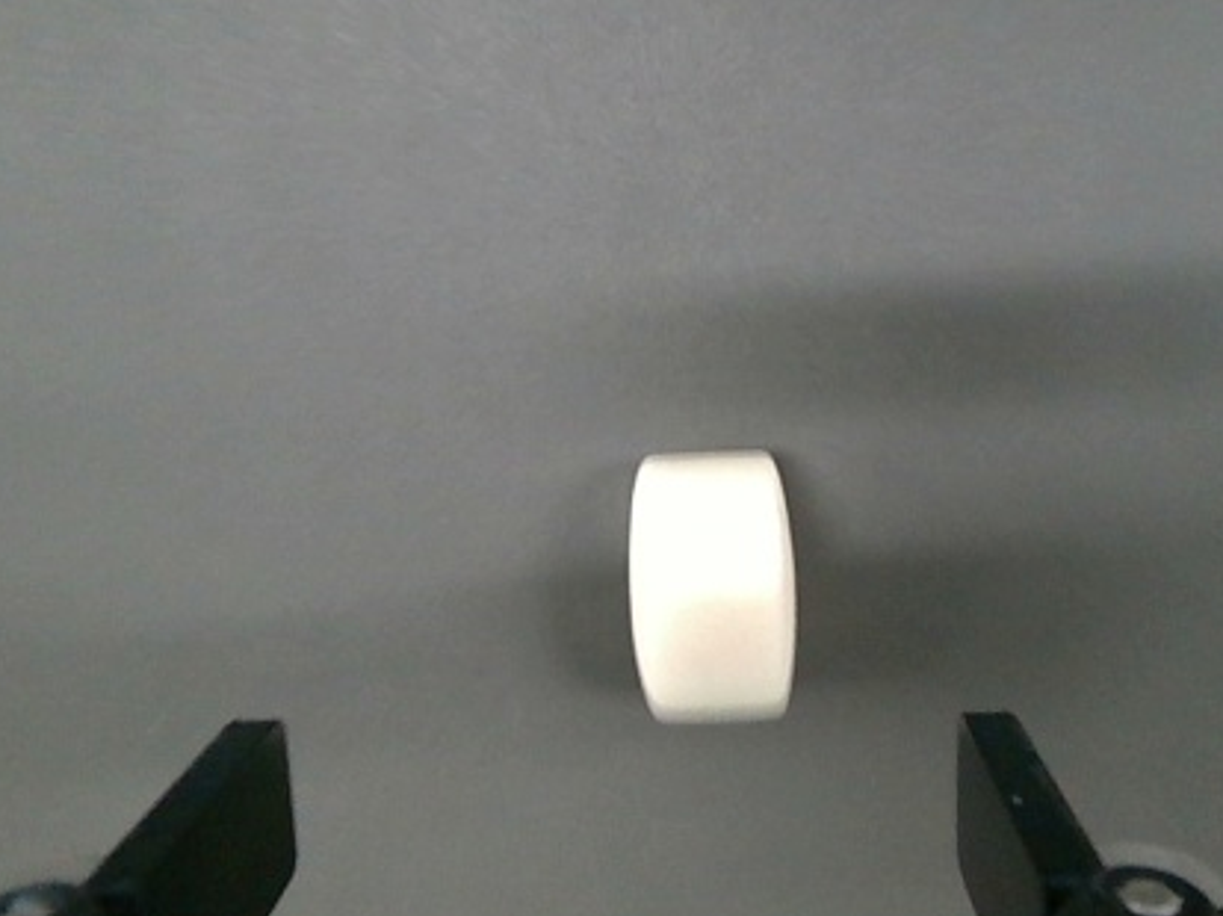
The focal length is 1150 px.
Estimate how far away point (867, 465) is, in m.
0.283
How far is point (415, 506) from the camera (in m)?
0.288
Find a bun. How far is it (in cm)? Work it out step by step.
Location: (713, 586)
Opposite edges: (713, 453), (713, 722)
Size in the image = 722 − 453 = 269 px
Actual size ≈ 6.2 cm
Depth = focal length × actual size / size in the image = 1150 × 6.2 / 269 = 26.5 cm
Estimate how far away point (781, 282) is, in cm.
27.6
